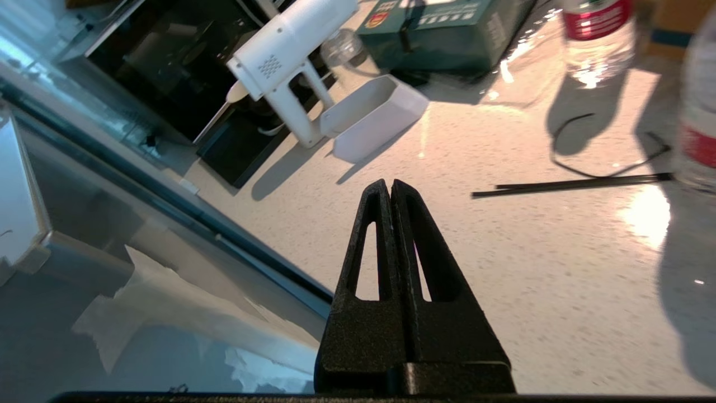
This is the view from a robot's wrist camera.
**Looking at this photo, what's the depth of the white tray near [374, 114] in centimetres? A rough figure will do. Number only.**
52

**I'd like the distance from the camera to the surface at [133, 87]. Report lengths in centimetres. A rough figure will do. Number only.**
75

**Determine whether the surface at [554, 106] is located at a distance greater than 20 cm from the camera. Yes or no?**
yes

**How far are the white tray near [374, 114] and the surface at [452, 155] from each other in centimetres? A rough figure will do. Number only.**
13

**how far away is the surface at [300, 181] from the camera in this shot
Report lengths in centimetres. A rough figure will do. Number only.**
60

